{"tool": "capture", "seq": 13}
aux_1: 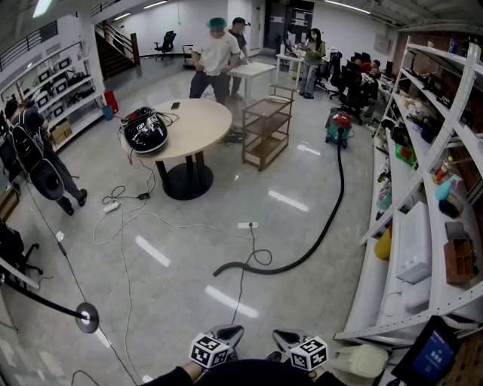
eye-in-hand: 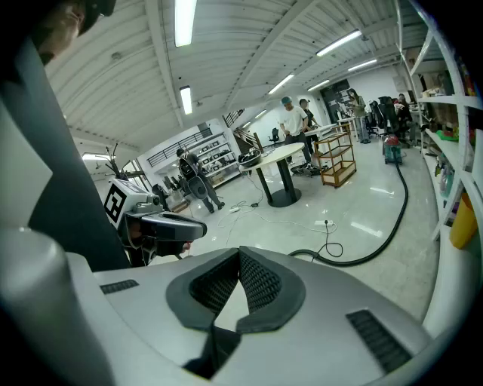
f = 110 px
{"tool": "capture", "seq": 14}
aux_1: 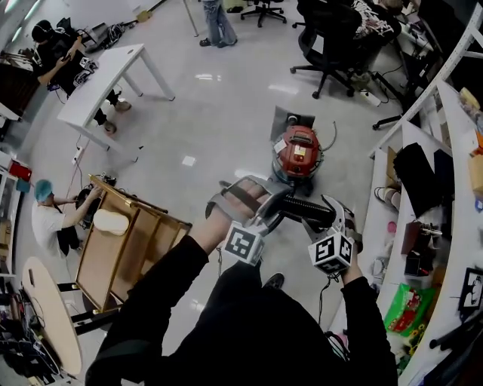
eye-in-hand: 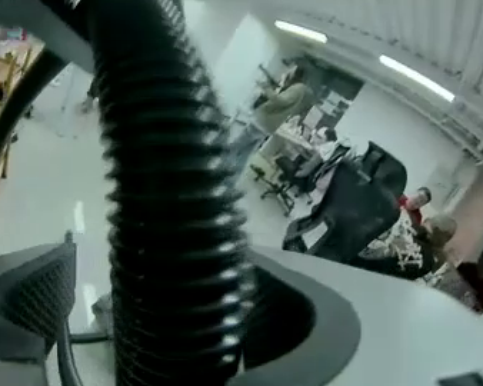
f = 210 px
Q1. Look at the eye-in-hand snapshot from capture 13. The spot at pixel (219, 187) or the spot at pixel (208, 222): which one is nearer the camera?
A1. It's the spot at pixel (208, 222).

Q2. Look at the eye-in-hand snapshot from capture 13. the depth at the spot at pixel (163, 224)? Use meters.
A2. 0.15 m from the camera.

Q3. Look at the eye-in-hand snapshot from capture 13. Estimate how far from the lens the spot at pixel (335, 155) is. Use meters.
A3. Looks like 1.29 m.

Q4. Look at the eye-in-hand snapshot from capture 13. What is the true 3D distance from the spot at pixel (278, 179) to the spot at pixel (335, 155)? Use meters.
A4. Around 1.48 m.

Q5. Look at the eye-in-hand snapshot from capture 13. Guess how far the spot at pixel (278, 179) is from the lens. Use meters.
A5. The camera is 2.71 m from the spot at pixel (278, 179).

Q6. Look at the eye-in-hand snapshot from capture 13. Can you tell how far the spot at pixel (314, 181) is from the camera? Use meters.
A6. The depth is 1.87 m.

